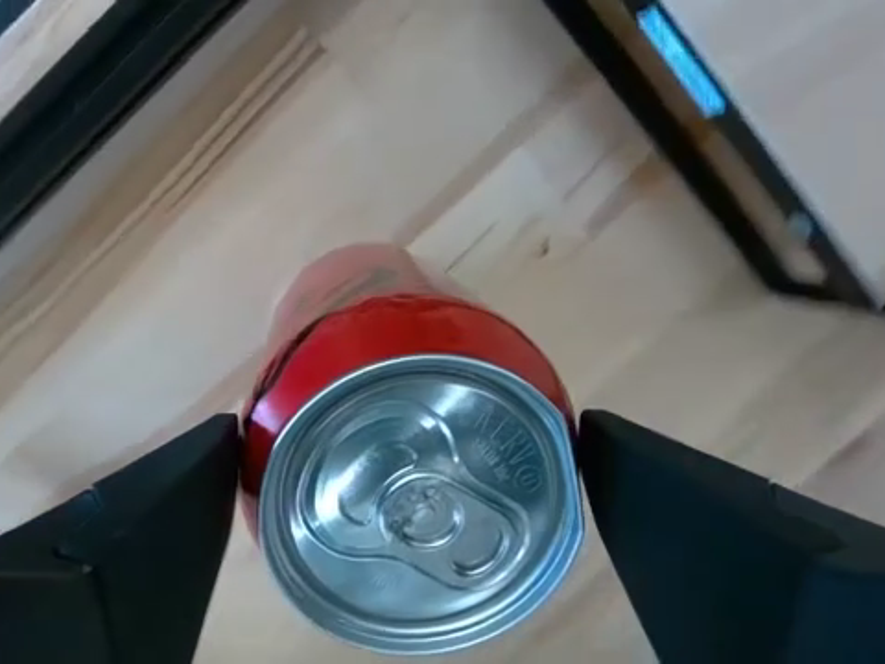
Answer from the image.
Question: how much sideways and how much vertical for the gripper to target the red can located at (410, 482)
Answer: Left by 0.2 cm, down by 0.1 cm

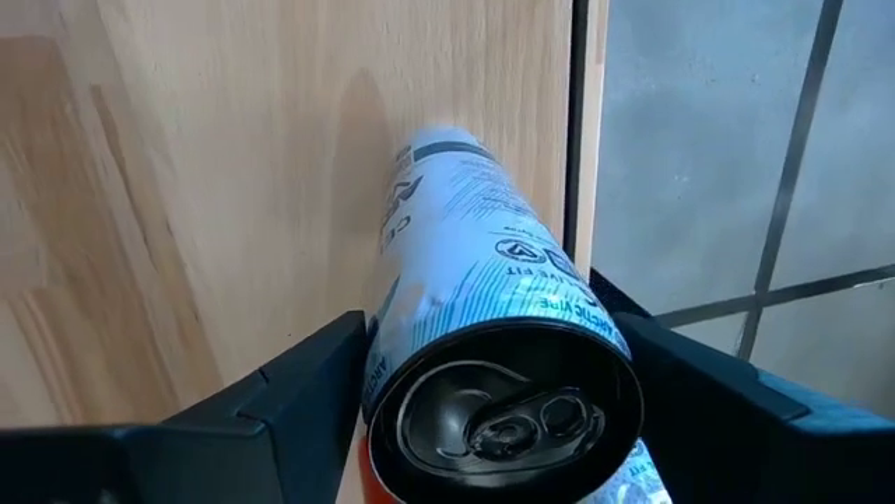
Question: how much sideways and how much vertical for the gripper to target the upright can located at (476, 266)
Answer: Left by 0.6 cm, up by 2.1 cm

